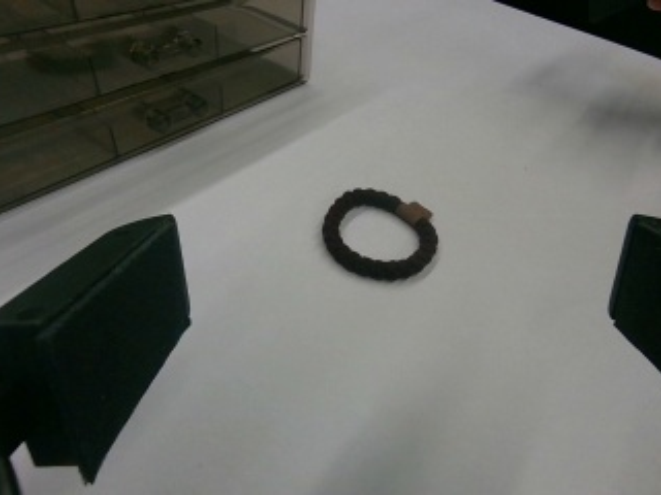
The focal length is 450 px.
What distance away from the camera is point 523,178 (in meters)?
0.281

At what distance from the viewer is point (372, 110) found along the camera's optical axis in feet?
1.048

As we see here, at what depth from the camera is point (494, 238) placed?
0.771 feet

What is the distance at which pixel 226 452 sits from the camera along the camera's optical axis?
143mm

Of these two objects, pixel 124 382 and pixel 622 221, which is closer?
pixel 124 382

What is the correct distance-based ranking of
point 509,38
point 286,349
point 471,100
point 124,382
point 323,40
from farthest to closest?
1. point 509,38
2. point 323,40
3. point 471,100
4. point 286,349
5. point 124,382

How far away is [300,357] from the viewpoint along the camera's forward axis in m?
0.171

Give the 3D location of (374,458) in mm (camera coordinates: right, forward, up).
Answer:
(15, 146, -70)

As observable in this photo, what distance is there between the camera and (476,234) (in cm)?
23.5

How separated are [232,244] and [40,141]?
9.5cm

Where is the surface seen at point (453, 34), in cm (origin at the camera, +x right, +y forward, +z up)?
(13.3, 47.5, 23.2)

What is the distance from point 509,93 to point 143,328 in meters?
0.379

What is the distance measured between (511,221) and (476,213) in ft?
0.068

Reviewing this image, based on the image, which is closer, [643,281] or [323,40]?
[643,281]

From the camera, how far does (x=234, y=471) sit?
0.140 meters

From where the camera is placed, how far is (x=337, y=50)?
0.393 meters

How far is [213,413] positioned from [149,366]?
81 mm
